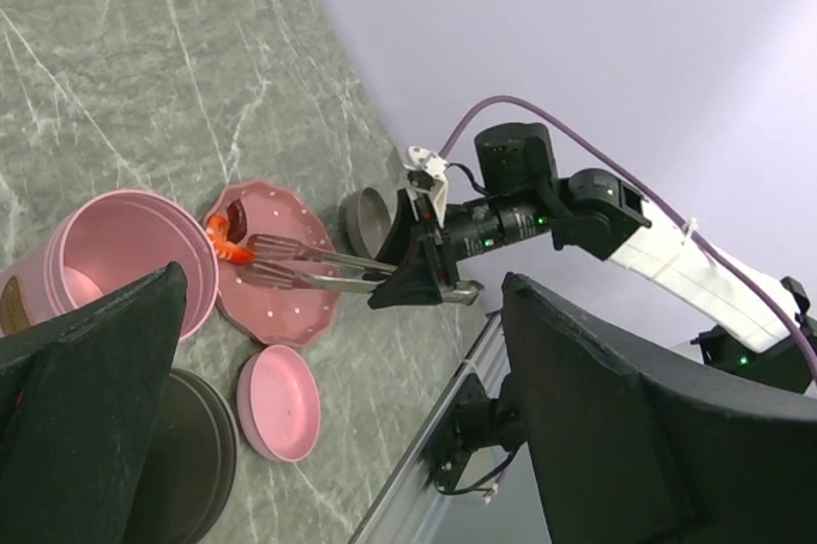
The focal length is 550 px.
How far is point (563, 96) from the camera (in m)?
0.870
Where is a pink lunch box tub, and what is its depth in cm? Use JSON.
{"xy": [112, 262], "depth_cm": 43.4}
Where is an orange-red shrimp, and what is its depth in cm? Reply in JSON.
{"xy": [227, 244], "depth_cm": 56.7}
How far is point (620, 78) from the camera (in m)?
0.826
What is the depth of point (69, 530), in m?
0.093
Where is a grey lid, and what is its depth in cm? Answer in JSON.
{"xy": [366, 220], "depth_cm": 80.4}
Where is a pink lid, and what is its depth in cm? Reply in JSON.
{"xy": [277, 403], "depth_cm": 56.4}
